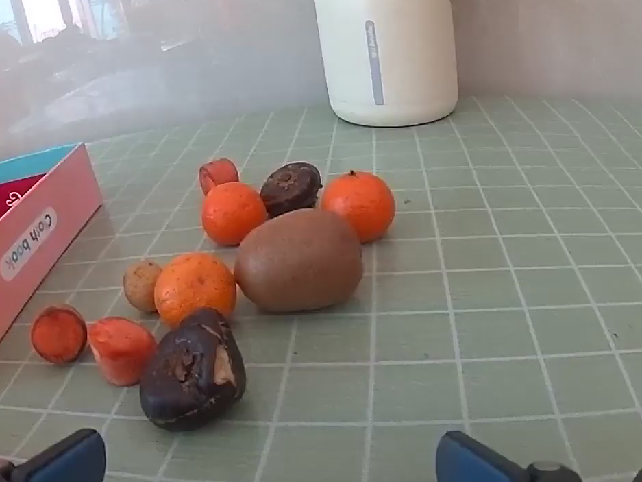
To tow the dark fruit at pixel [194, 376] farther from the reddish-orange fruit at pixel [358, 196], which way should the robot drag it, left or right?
left

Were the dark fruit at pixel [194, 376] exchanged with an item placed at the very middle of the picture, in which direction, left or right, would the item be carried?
left

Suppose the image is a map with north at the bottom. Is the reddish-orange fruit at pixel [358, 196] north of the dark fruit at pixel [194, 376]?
no

